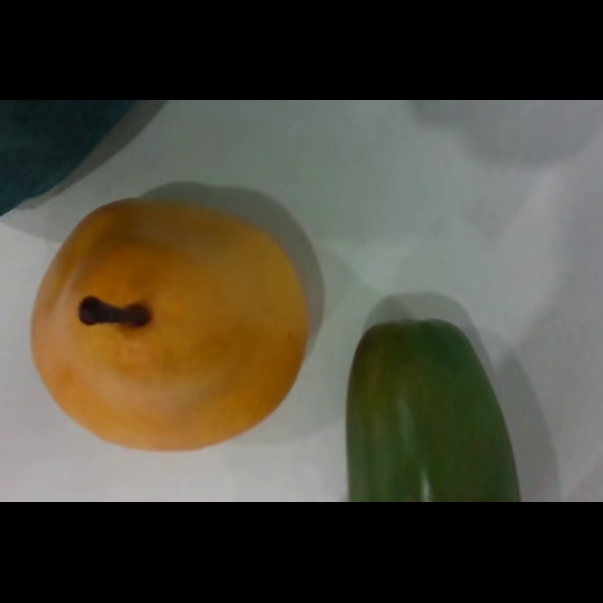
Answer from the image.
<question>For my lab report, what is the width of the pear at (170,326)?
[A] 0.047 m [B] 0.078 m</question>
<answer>[B] 0.078 m</answer>
